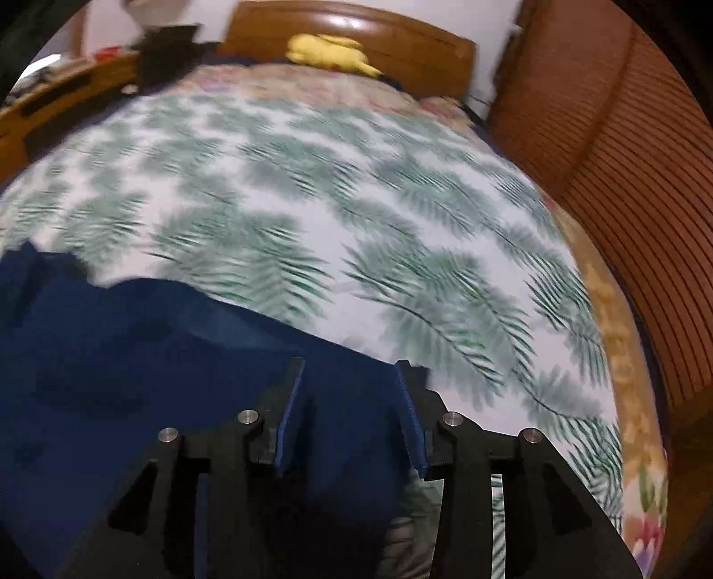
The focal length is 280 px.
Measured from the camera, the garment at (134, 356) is 0.142 m away.
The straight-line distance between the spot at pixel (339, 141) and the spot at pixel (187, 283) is 0.374 m.
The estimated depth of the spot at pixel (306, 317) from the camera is 0.207 m.
